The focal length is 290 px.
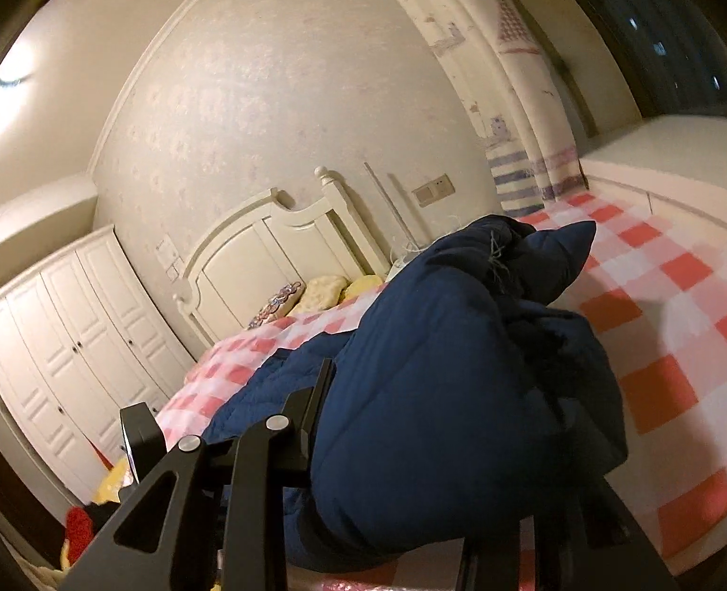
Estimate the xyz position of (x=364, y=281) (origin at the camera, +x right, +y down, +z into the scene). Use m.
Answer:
(0.005, -0.066, 1.334)

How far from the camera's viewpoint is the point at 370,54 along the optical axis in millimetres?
956

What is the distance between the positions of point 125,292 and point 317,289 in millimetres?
1846

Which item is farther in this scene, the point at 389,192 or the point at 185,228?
the point at 185,228

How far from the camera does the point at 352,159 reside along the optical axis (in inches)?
48.27

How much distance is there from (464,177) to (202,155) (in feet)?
4.728

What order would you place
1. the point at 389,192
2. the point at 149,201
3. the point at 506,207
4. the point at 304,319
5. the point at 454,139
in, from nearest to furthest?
the point at 304,319 < the point at 506,207 < the point at 454,139 < the point at 389,192 < the point at 149,201

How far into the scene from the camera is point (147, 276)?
197.2 cm

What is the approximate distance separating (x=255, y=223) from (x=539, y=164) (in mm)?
1339

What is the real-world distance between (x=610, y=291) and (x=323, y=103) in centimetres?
133.4

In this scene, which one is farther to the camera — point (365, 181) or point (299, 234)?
point (299, 234)

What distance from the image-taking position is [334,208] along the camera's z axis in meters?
1.287

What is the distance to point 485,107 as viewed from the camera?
2.407ft

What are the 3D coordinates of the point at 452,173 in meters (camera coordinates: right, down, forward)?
(0.386, -0.534, 1.147)

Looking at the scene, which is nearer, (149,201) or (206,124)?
(206,124)

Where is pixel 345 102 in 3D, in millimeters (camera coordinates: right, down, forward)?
(-86, -869, 1100)

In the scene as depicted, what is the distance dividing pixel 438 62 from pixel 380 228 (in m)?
0.831

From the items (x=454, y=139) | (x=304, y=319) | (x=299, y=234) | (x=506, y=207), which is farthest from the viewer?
(x=299, y=234)

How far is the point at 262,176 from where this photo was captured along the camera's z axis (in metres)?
1.362

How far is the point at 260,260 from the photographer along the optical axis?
1539 mm

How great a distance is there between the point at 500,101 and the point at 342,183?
805mm

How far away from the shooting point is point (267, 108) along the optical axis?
118.0 centimetres

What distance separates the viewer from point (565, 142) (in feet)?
1.373
